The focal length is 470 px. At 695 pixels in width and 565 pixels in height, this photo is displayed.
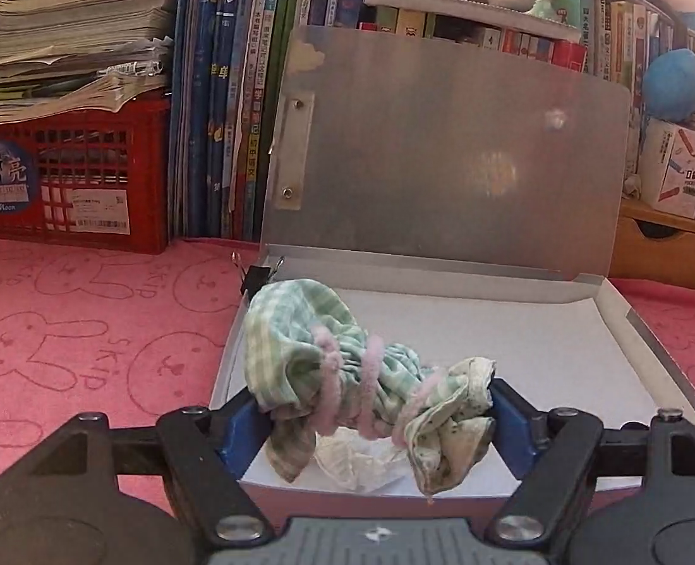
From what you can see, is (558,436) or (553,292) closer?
(558,436)

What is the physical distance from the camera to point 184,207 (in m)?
0.404

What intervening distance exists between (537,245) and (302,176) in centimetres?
21.1

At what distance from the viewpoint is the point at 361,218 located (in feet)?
1.279

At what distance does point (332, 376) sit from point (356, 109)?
29.5 centimetres

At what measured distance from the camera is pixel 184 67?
0.342 meters

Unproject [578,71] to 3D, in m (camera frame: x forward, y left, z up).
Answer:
(0.355, -0.203, 0.189)

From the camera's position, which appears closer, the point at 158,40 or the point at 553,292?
the point at 158,40

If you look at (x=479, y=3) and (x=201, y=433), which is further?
(x=479, y=3)

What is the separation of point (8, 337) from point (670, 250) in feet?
2.001

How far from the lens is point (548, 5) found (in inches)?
15.66

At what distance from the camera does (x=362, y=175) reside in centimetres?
38.3

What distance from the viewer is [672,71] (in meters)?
0.354

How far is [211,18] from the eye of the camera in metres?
0.330

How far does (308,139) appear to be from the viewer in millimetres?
373

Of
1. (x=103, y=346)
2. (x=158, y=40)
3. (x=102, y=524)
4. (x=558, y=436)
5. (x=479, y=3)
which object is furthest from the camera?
(x=479, y=3)

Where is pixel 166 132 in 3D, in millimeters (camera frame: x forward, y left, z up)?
(369, 156, 127)

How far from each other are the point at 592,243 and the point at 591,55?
199 mm

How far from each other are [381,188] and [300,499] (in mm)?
272

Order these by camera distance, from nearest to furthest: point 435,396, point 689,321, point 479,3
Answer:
point 435,396
point 479,3
point 689,321

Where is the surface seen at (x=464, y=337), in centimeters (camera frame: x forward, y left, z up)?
(33.5, -8.4, -4.0)

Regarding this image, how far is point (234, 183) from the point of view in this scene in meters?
0.399

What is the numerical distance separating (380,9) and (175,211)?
0.253m
